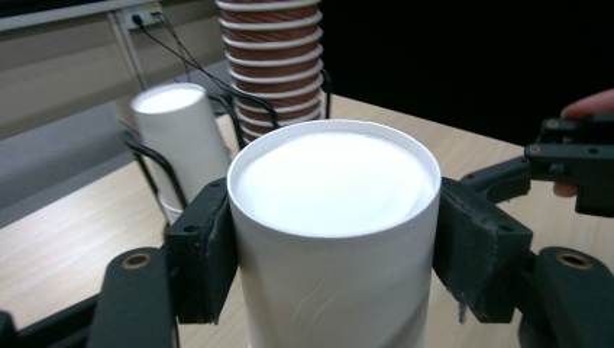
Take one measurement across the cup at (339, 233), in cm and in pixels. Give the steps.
Real span ≈ 5.1 cm
Edge pixels: (236, 233), (435, 233)
Span in pixels = 435 − 236 = 199 px
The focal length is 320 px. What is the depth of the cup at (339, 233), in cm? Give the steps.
Depth = focal length × real span ÷ span in pixels = 320 × 5.1 ÷ 199 = 8.2 cm
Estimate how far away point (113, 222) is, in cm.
34.5
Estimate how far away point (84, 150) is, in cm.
166.6
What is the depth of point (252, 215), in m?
0.078
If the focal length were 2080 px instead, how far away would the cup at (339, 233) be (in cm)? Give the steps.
Depth = focal length × real span ÷ span in pixels = 2080 × 5.1 ÷ 199 = 53.3 cm
